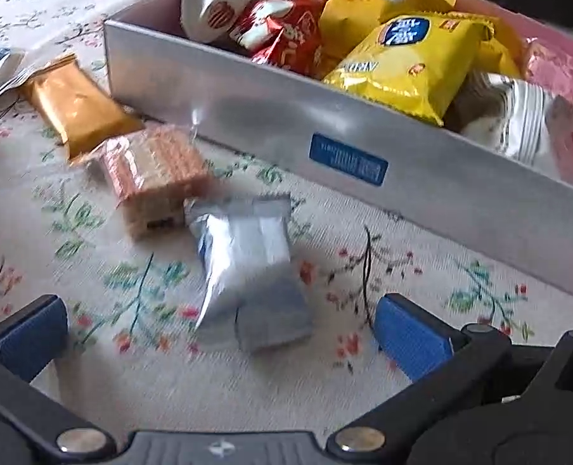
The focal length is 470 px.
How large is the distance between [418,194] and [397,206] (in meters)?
0.011

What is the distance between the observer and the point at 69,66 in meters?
0.231

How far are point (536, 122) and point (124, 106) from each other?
0.619 ft

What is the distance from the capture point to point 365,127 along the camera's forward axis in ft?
0.553

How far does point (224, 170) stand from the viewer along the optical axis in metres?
0.198

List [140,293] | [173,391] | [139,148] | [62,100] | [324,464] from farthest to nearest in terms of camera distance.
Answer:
[62,100] → [139,148] → [140,293] → [173,391] → [324,464]

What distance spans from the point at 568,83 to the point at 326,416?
0.224 metres

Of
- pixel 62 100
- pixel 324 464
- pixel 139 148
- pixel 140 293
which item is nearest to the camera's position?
pixel 324 464

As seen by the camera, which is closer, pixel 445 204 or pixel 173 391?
pixel 173 391

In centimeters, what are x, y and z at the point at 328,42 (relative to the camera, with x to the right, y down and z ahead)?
(2.4, -10.0, 23.8)

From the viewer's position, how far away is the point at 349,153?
17.9 cm

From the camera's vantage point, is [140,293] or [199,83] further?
[199,83]

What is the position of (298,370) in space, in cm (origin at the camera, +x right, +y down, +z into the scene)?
(0.4, 4.2, 14.1)

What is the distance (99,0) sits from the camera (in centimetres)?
31.9

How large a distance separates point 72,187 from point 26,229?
0.028 metres

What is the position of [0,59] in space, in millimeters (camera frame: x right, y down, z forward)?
(-157, -95, 214)

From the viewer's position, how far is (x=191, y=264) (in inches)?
6.36

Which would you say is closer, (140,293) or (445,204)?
(140,293)

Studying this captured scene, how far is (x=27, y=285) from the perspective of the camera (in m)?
0.149

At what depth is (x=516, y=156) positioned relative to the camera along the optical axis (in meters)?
0.162

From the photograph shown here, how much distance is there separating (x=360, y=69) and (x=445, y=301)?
95 mm

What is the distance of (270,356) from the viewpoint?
143 millimetres

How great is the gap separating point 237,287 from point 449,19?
153 millimetres
